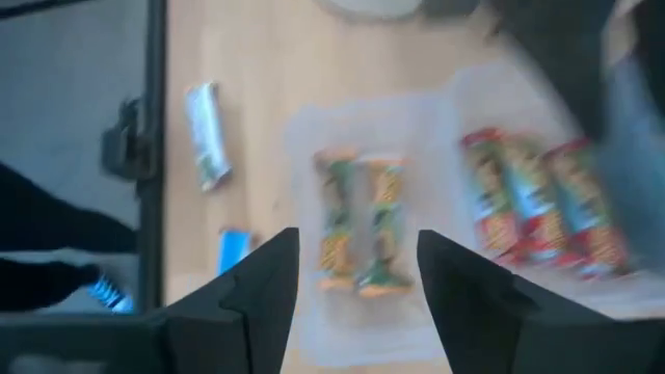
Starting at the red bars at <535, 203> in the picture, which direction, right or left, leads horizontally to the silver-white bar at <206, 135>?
Left.
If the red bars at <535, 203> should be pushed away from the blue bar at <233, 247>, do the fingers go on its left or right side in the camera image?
Left.
